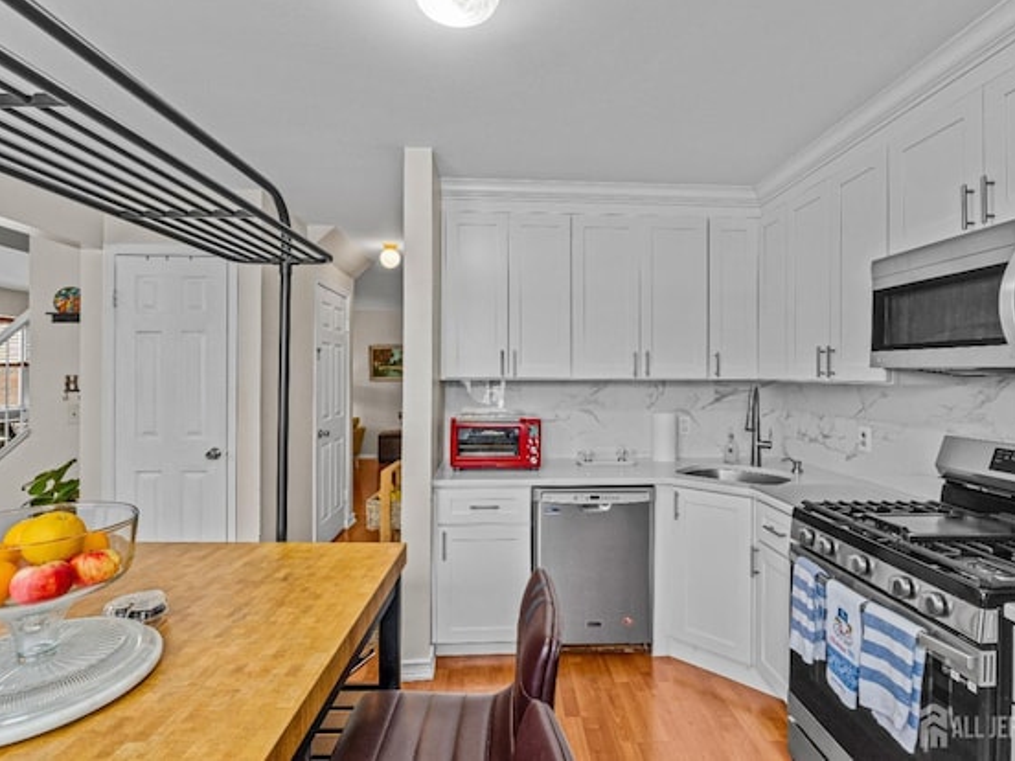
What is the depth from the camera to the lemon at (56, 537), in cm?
103.3
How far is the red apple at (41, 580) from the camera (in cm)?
95.5
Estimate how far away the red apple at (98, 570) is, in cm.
101.3
